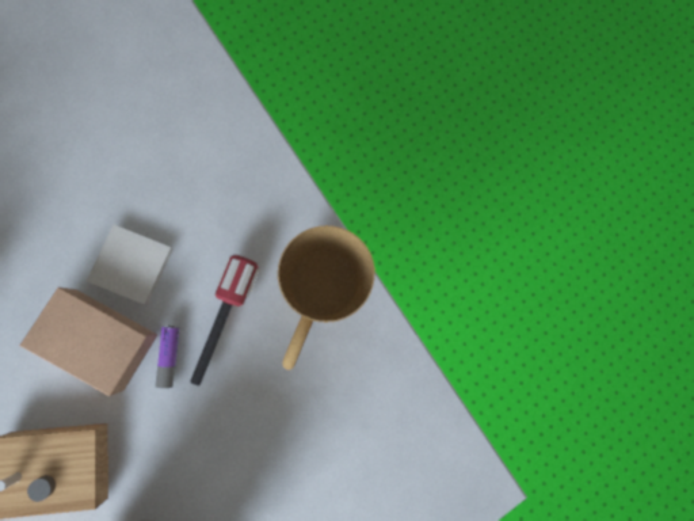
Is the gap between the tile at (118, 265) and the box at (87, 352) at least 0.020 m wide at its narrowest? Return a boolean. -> False
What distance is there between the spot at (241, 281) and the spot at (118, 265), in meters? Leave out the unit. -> 0.109
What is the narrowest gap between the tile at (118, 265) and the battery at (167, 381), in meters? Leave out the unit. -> 0.024
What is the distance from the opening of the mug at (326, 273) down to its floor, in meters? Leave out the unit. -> 0.078
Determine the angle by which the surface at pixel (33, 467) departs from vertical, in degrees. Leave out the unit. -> 90
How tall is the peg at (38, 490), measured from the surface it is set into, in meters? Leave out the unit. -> 0.008
